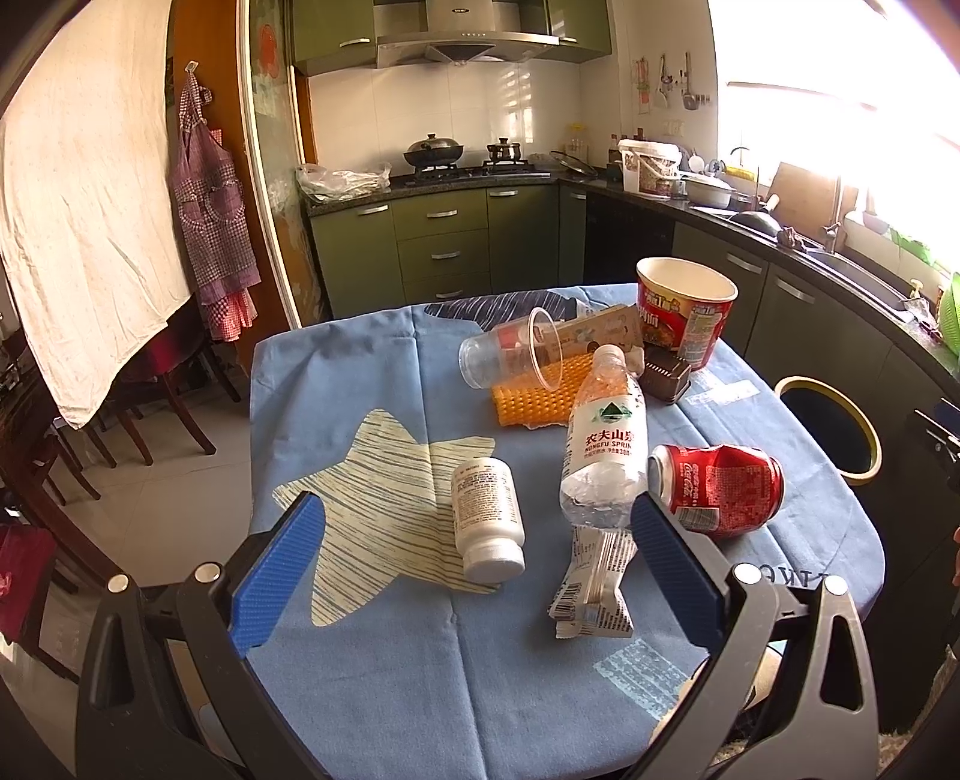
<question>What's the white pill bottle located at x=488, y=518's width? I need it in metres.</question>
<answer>0.044</answer>
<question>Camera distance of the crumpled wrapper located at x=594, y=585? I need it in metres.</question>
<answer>0.193</answer>
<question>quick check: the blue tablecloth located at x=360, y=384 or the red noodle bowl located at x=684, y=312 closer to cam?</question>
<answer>red noodle bowl</answer>
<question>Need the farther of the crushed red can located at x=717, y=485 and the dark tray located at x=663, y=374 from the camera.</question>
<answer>dark tray</answer>
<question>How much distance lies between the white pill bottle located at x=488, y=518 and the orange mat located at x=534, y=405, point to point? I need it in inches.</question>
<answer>5.6</answer>
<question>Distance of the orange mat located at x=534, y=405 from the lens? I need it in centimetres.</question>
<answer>34.2</answer>
